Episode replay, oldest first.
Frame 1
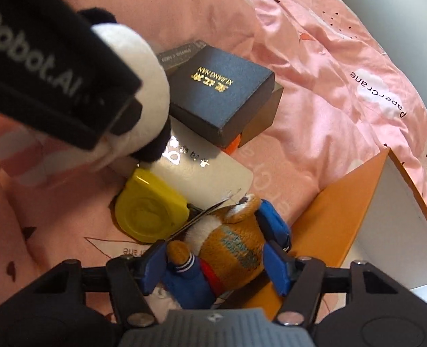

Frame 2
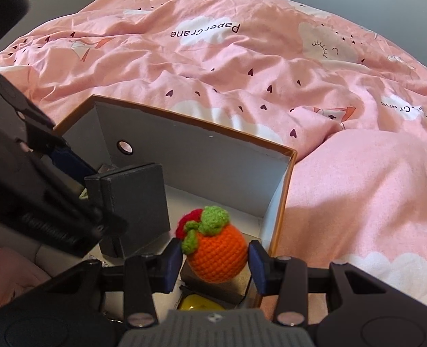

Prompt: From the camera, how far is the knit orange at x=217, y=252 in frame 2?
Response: 133 mm.

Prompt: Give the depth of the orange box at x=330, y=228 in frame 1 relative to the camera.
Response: 177 mm.

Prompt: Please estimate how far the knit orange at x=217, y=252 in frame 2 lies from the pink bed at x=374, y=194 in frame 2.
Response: 184 mm.

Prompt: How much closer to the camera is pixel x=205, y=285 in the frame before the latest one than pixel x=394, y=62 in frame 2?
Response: 486 mm.

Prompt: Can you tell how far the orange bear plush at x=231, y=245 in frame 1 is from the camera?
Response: 161 mm.

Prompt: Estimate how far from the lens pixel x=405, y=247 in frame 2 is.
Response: 165 mm.

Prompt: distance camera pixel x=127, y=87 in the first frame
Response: 47 mm.

